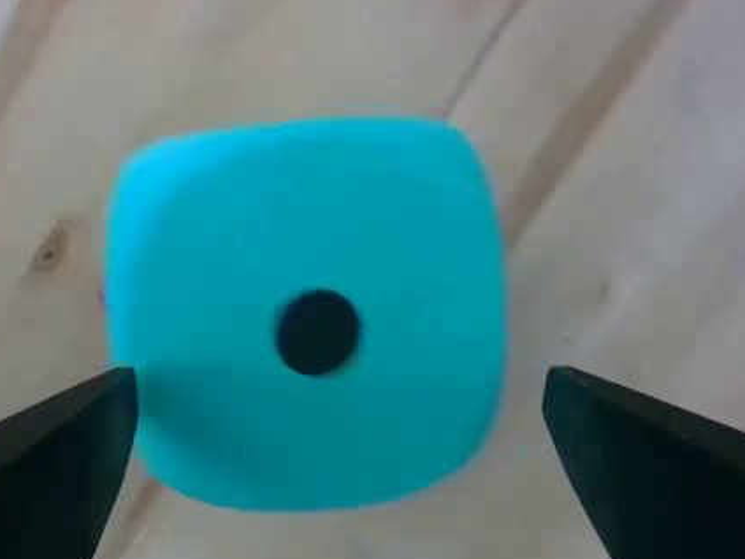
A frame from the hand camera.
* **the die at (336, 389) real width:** 7.9 centimeters
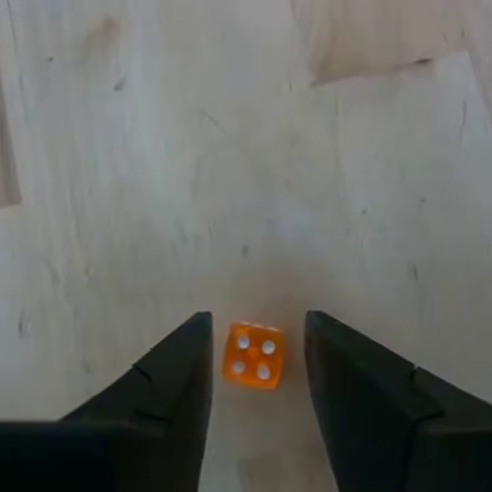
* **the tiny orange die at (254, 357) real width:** 1.5 centimeters
